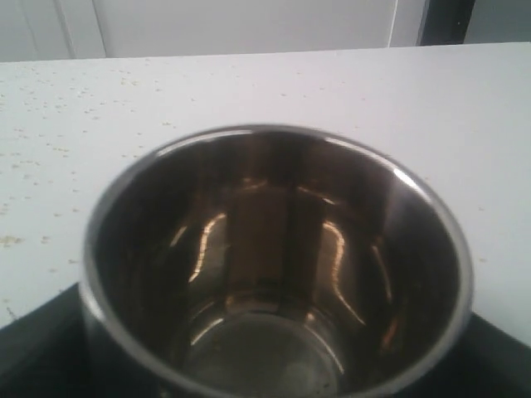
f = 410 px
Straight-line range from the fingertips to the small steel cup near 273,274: 2 centimetres.
